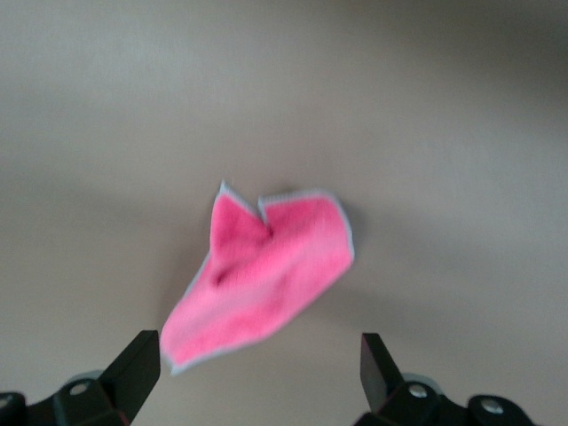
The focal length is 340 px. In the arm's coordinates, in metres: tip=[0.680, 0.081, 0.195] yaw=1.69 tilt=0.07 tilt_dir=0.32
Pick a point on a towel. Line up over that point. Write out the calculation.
Towel: pixel (277, 255)
Spot straight below the gripper: (269, 254)
Error right in the image ≈ 0.007 m
Error up in the image ≈ 0.000 m
Image right, in the arm's axes = (cos(yaw), sin(yaw)) = (cos(1.69), sin(1.69)) = (-0.119, 0.993)
Image up, in the arm's axes = (-sin(yaw), cos(yaw)) = (-0.993, -0.119)
Move = error right · image right + error up · image up = 0.007 · (-0.119, 0.993) + 0.000 · (-0.993, -0.119) = (-0.001, 0.007) m
Goal = tip + move = (0.680, 0.081) + (-0.001, 0.007) = (0.679, 0.088) m
Length of the move = √((-0.001)² + 0.007²) = 0.007 m
Lined up already (within 0.02 m)? 0.007 < 0.02, so yes
